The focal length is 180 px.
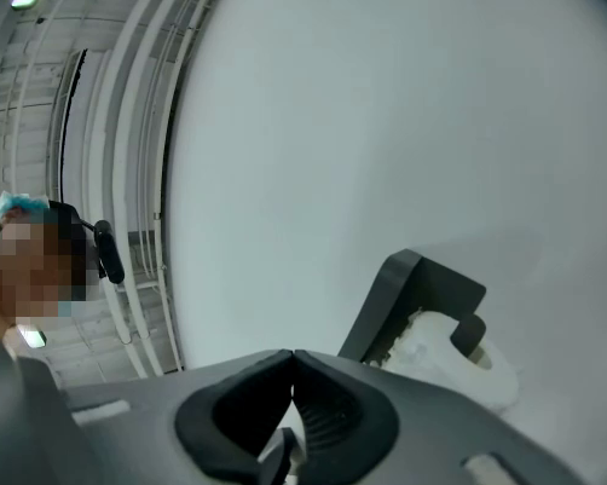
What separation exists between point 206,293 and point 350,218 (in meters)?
0.674

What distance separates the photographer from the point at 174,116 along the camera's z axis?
111.5 centimetres

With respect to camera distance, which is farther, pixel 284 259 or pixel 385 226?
pixel 284 259

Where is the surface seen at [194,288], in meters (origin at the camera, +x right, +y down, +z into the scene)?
(-0.534, 0.218, 0.787)

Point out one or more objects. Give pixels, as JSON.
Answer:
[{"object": "holder", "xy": [414, 296]}]

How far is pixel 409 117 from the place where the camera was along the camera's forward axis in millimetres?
191

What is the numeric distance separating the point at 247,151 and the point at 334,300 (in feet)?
1.292

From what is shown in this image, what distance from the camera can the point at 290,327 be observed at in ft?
1.154

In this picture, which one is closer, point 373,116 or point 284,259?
point 373,116

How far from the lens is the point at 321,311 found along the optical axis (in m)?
0.298

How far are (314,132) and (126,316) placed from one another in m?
2.137

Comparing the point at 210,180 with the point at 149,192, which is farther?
the point at 149,192

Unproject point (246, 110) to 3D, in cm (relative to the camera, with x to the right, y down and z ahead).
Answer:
(-14.6, -35.2, 42.2)

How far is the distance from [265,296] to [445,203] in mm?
375

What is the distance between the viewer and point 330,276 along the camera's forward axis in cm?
28.3

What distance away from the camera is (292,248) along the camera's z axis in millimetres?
336

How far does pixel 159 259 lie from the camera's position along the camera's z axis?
1264 millimetres

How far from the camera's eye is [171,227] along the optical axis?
112.8 cm
